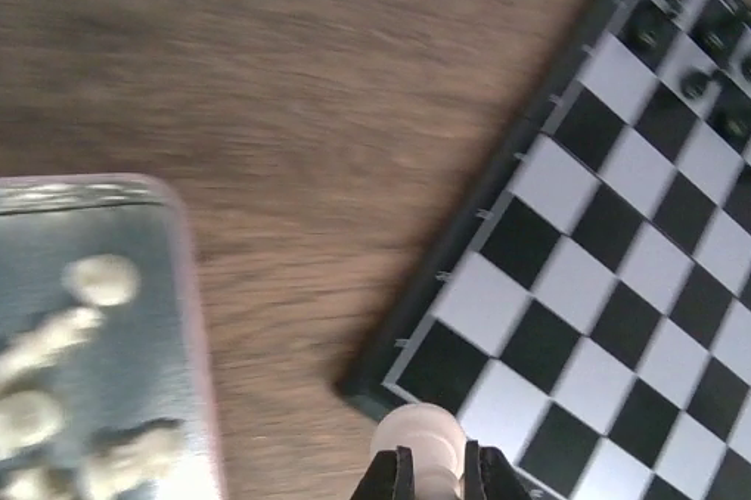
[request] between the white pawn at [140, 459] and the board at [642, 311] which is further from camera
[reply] board
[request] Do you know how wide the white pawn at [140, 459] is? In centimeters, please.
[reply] 1.5
